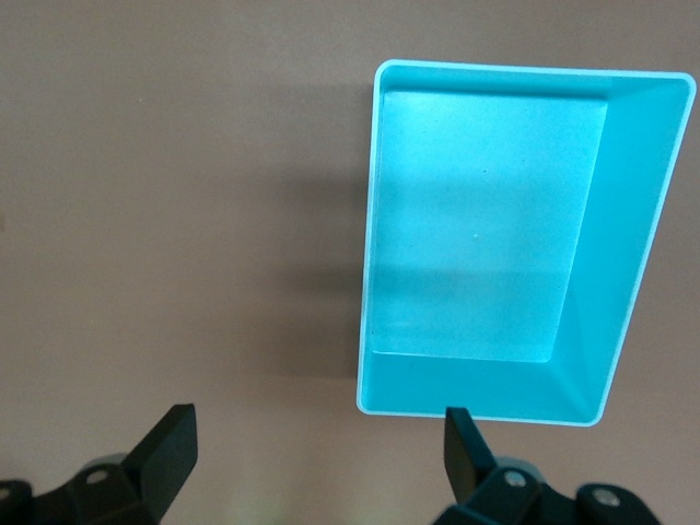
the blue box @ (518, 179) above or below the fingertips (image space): Above.
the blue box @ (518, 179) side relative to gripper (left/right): Right.
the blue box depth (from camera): 43.5 cm.
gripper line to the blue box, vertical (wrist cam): Up: 11.4 cm.
